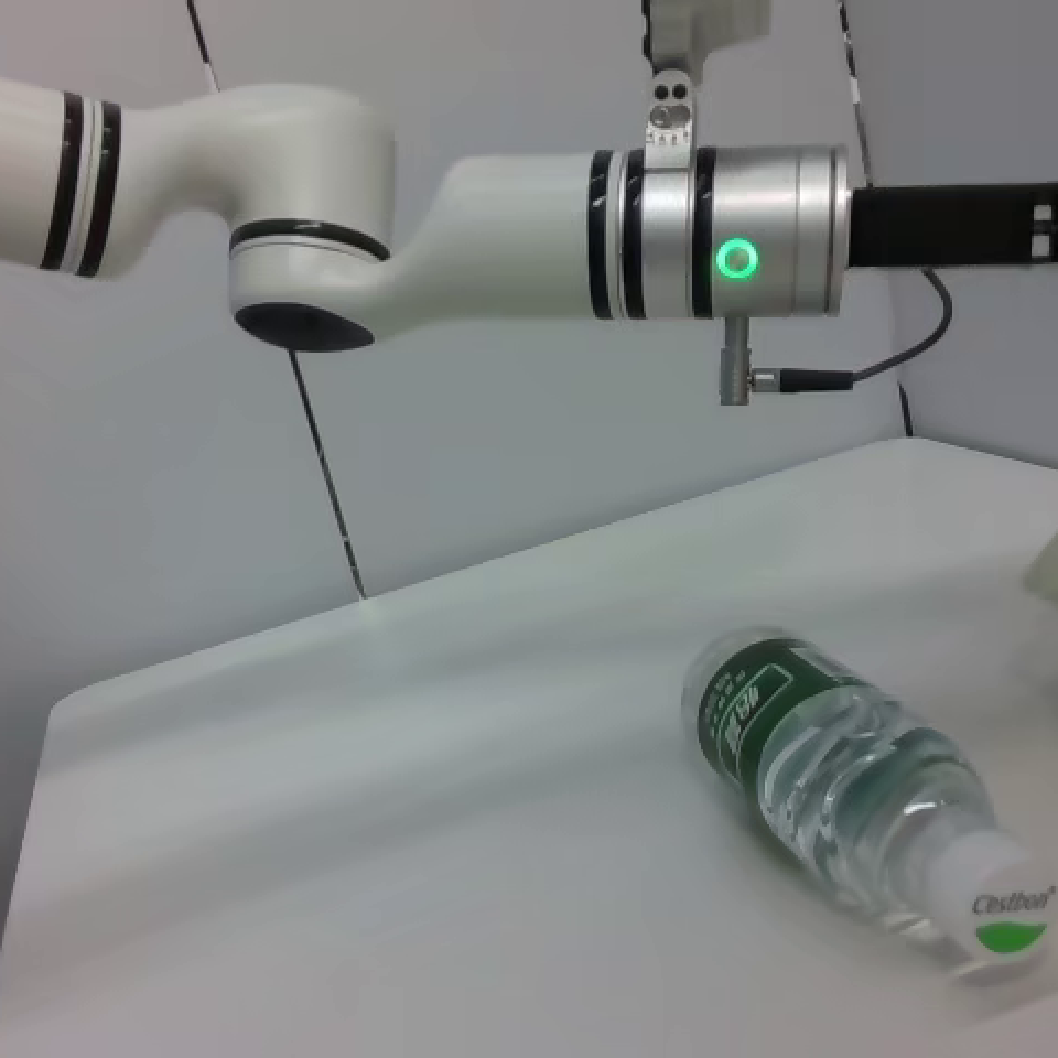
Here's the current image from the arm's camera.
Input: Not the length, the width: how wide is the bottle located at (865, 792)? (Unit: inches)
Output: 2.3in.
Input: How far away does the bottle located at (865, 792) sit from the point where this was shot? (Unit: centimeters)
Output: 39.2cm.
